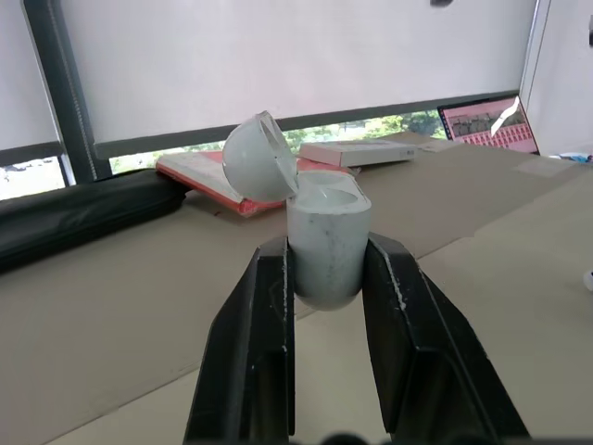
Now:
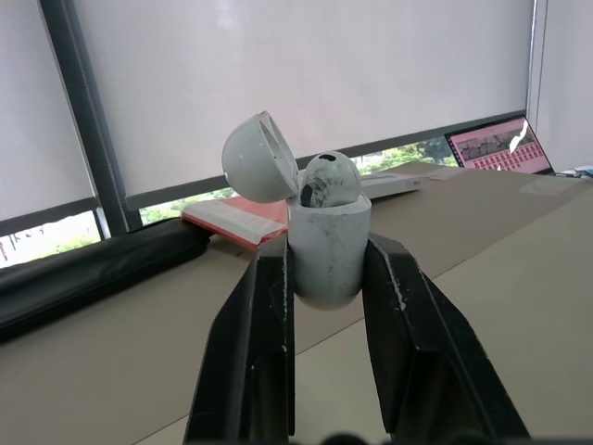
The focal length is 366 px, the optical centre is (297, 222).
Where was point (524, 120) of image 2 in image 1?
[518, 100]
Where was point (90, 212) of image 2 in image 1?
[54, 157]
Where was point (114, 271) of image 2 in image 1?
[75, 222]
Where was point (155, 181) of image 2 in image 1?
[128, 129]
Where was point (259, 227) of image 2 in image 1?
hidden
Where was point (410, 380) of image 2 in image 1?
on the gripper
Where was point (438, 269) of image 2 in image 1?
[431, 246]
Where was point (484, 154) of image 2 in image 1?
[474, 131]
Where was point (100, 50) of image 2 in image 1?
out of view
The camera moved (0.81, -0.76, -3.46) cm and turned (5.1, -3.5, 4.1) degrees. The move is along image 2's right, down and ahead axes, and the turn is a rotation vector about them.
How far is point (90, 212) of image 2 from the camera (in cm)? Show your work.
In image 1: (54, 157)
Lens distortion: small
Corrected for the turn = (54, 157) rotated by (-5.1, 3.5, -4.1) degrees = (84, 208)
Shift in x = 84 - 90 = -6 px, too small to triangulate
Estimated depth: about 74.5 cm
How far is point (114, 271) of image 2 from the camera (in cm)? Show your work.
In image 1: (75, 222)
Lens distortion: small
Corrected for the turn = (75, 222) rotated by (-5.1, 3.5, -4.1) degrees = (105, 269)
Shift in x = 105 - 114 = -9 px, too small to triangulate
Estimated depth: about 39.2 cm
